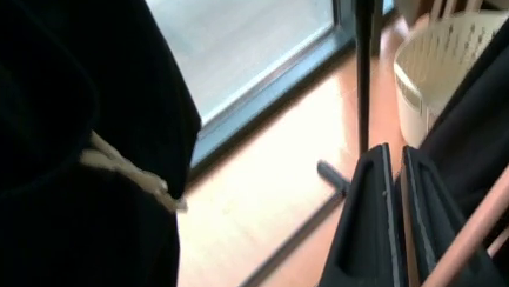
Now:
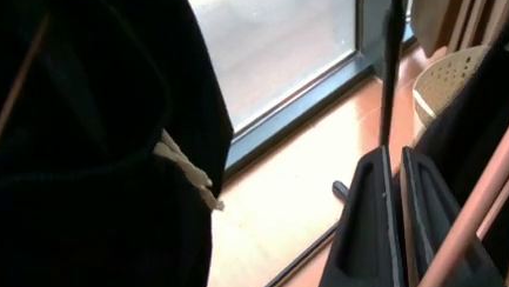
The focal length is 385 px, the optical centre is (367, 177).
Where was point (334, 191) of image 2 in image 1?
[319, 171]
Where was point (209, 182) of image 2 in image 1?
[164, 186]
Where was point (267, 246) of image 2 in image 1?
[254, 231]
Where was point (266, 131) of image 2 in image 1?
[247, 112]
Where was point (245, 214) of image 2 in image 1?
[230, 199]
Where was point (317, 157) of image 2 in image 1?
[302, 137]
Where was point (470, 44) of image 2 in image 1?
[455, 12]
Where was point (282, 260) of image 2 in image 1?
[270, 244]
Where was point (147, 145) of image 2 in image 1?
[71, 152]
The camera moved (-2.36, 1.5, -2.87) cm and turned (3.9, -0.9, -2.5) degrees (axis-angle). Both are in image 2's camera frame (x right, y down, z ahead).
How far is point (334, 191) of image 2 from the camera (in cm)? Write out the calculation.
Match in image 1: (319, 171)
Lens distortion: small
With the camera's turn undone = (319, 171) rotated by (-3.9, 0.9, 2.5) degrees = (325, 195)
Disparity in x = 325 - 334 = -9 px, too small to triangulate
Depth ≈ 130.4 cm
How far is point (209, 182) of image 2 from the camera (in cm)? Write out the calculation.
Match in image 1: (164, 186)
Lens distortion: small
With the camera's turn undone = (164, 186) rotated by (-3.9, 0.9, 2.5) degrees = (170, 203)
Disparity in x = 170 - 209 = -39 px
Pixels from centre = 170 - 367 = -197 px
Depth = (focal length · move right - pixels from centre · move ahead) / disparity = (385 · (-2.36) - (-197) · (-2.87)) / (-39) = (-908.6 - 565.39) / (-39) = -1473.99 / (-39) = 37.8 cm
